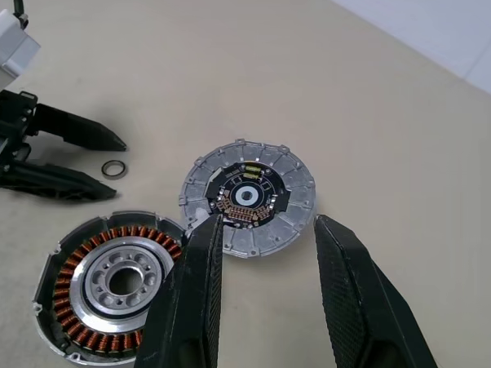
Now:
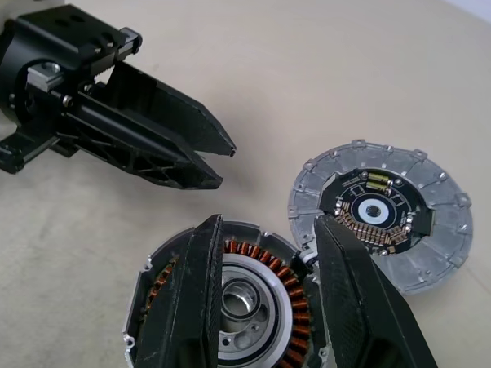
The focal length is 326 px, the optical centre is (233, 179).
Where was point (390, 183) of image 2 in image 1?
[262, 172]
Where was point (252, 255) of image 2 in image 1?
[149, 236]
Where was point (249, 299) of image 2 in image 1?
[142, 269]
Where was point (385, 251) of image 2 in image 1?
[251, 226]
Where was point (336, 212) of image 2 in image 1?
[218, 198]
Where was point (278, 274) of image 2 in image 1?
[169, 250]
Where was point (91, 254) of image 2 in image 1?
[14, 247]
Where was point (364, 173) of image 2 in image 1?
[243, 166]
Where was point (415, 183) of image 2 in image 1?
[279, 171]
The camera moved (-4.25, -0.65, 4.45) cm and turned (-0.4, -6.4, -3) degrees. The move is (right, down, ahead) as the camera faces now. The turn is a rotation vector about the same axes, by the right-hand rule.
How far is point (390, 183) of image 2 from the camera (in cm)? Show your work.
Match in image 1: (262, 172)
Lens distortion: small
Without the rotation = (262, 172) rotated by (0.4, 6.4, 3) degrees = (300, 172)
Shift in x = 300 - 390 = -90 px
Pixels from centre = 300 - 233 = 67 px
Depth = (focal length · move right - pixels from centre · move ahead) / shift = (326 · (-4.25) - 67 · 4.45) / (-90) = (-1385.5 - 298.15) / (-90) = -1683.65 / (-90) = 18.7 cm
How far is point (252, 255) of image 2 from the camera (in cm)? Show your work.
Match in image 1: (149, 236)
Lens distortion: small
Without the rotation = (149, 236) rotated by (0.4, 6.4, 3) degrees = (184, 229)
Shift in x = 184 - 252 = -68 px
Pixels from centre = 184 - 233 = -49 px
Depth = (focal length · move right - pixels from centre · move ahead) / shift = (326 · (-4.25) - (-49) · 4.45) / (-68) = (-1385.5 - (-218.05)) / (-68) = -1167.45 / (-68) = 17.2 cm
